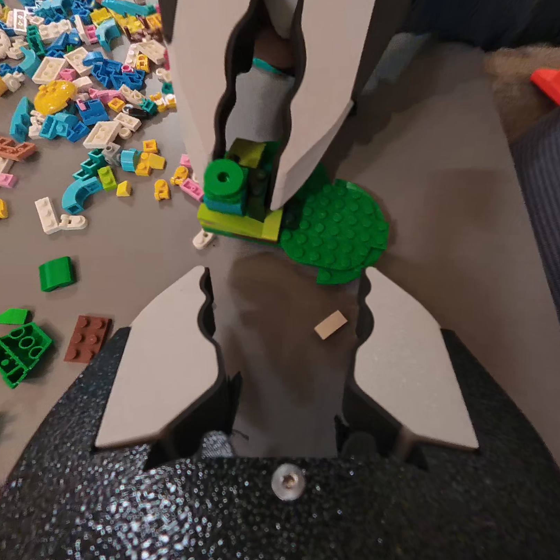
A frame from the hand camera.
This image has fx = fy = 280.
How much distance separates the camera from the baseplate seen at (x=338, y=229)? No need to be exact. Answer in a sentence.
The depth of the baseplate seen at (x=338, y=229) is 6 inches.

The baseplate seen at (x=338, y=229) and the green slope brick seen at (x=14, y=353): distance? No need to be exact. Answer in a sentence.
The 3D distance between the baseplate seen at (x=338, y=229) and the green slope brick seen at (x=14, y=353) comes to 7 inches.

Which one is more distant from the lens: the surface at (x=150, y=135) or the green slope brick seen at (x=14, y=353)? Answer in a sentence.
Seen from the camera, of the surface at (x=150, y=135) and the green slope brick seen at (x=14, y=353) the further one is the surface at (x=150, y=135).

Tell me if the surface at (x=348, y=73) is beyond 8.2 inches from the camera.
No.

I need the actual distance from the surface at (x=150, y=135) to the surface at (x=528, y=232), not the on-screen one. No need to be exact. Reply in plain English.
Straight-line distance, the surface at (x=150, y=135) to the surface at (x=528, y=232): 10 inches.

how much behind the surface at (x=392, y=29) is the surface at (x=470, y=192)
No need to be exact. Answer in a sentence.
Depth-wise, the surface at (x=470, y=192) exceeds the surface at (x=392, y=29) by 3 inches.

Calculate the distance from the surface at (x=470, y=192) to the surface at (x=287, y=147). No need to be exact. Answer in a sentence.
The real-world distance between the surface at (x=470, y=192) and the surface at (x=287, y=147) is approximately 5 inches.

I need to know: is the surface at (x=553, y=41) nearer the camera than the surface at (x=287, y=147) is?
No.

